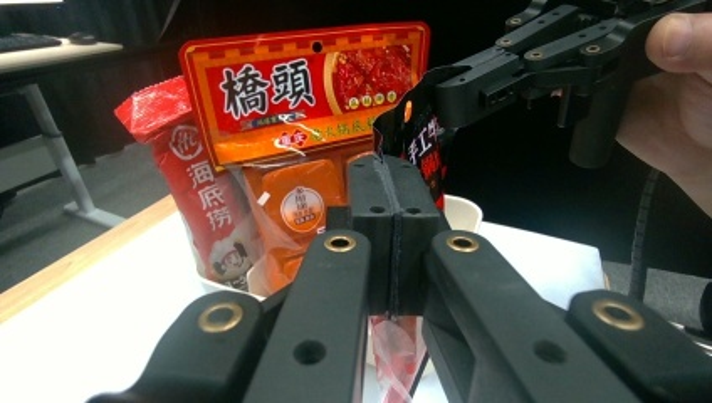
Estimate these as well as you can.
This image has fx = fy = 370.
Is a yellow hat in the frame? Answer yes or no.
No
What depth would a depth sensor at the camera report for the spot at (x=455, y=329)?
7 cm
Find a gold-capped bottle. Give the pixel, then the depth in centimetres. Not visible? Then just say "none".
none
distance from camera to the spot at (x=155, y=182)?
189 cm
